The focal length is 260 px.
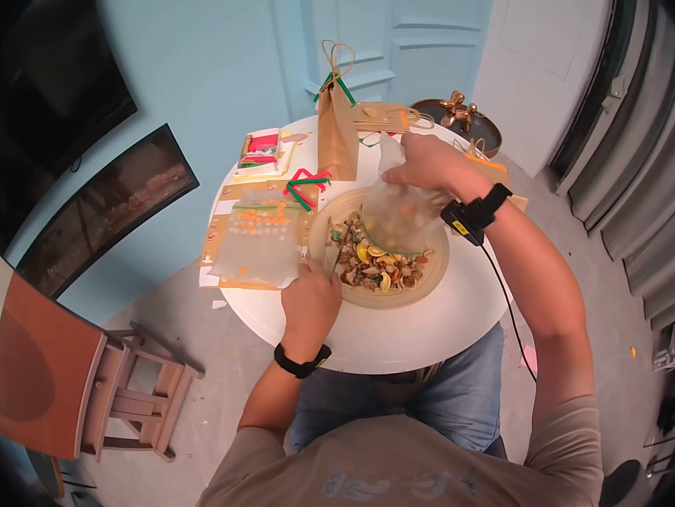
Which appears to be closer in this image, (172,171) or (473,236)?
(473,236)

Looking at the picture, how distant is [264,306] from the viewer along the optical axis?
519 millimetres

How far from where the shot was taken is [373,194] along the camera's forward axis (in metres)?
0.46

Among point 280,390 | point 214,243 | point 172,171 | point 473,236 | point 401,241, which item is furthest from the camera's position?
point 172,171

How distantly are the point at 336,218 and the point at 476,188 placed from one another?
35.9cm

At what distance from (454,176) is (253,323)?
46.1 cm

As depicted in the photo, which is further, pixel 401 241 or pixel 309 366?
pixel 401 241

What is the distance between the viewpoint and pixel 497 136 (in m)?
1.06

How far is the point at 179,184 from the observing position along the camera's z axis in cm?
94.7

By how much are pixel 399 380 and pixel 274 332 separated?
0.62m

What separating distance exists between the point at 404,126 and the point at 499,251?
26.25 inches

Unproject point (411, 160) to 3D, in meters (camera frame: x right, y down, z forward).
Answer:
(0.103, -0.129, 0.334)

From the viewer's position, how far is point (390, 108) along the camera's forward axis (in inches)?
33.56

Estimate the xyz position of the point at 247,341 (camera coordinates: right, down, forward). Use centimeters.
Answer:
(-41.3, 40.5, 109.8)

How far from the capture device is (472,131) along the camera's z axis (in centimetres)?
109.3

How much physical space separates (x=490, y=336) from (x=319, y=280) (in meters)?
0.46

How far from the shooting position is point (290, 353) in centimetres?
38.3

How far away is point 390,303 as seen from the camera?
0.47 m

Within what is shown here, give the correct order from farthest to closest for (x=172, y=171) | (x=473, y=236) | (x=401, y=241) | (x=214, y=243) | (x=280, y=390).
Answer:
(x=172, y=171), (x=214, y=243), (x=401, y=241), (x=280, y=390), (x=473, y=236)

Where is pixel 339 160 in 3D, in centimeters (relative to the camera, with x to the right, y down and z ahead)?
(0.4, -24.2, 65.0)

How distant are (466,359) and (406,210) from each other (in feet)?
1.33

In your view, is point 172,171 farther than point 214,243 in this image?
Yes

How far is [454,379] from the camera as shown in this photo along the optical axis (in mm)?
530
